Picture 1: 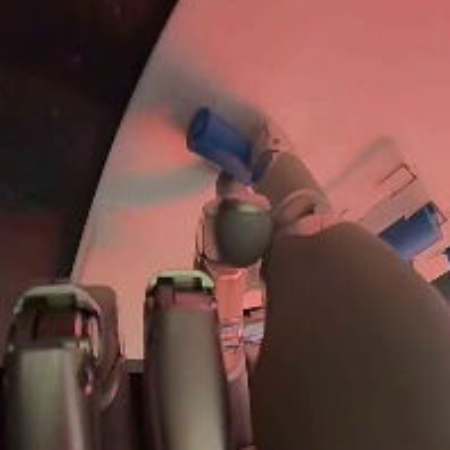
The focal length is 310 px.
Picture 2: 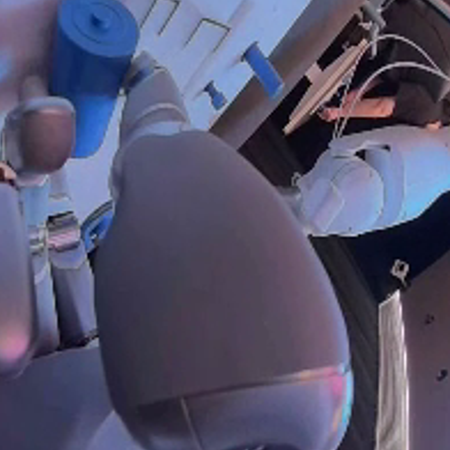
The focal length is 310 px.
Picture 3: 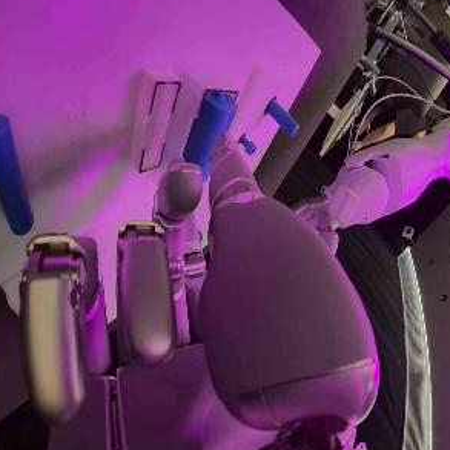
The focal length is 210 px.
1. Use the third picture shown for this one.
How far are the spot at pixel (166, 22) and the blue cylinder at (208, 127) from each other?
2.4 inches
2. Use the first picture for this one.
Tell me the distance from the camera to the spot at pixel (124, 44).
3.8 inches
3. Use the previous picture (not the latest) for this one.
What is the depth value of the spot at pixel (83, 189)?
9.9 inches
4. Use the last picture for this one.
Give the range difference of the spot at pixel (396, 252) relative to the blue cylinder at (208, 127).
80.4 inches
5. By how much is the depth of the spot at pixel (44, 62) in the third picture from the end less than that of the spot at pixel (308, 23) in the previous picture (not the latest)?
12.4 inches
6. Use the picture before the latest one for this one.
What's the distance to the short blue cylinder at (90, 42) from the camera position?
3.7 inches
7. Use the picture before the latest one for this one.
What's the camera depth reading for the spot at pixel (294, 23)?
14.1 inches
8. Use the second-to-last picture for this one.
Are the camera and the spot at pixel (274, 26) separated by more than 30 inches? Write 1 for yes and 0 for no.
0
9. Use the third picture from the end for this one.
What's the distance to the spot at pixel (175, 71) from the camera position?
4.1 inches
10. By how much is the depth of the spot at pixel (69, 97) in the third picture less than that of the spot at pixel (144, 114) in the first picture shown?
1.5 inches
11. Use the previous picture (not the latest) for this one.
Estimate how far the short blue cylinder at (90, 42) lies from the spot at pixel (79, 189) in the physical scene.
6.7 inches
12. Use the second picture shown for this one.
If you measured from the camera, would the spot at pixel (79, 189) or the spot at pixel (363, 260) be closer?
the spot at pixel (79, 189)
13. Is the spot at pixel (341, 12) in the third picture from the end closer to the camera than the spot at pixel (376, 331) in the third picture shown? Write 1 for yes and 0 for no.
1
